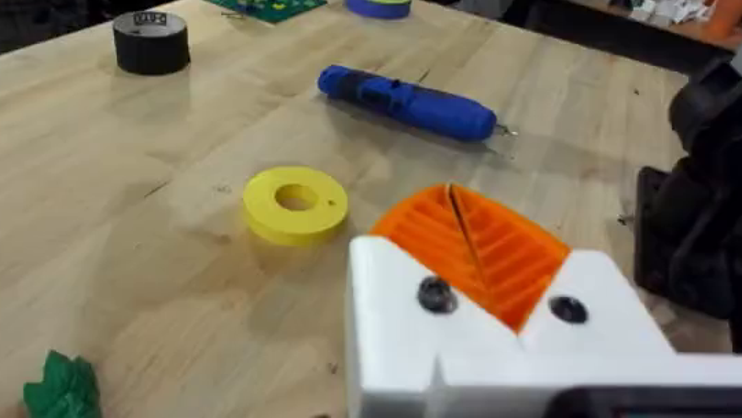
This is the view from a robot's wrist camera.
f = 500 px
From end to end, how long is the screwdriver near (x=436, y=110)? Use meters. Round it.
Approximately 0.20 meters.
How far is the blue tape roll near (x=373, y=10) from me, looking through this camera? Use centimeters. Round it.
Approximately 86 centimeters.
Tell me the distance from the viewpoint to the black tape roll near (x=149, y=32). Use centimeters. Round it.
Approximately 59 centimeters.
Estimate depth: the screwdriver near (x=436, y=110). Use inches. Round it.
Approximately 21 inches.
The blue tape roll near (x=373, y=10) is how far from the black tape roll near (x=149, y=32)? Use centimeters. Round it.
Approximately 42 centimeters.
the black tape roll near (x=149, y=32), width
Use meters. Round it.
Approximately 0.08 meters.
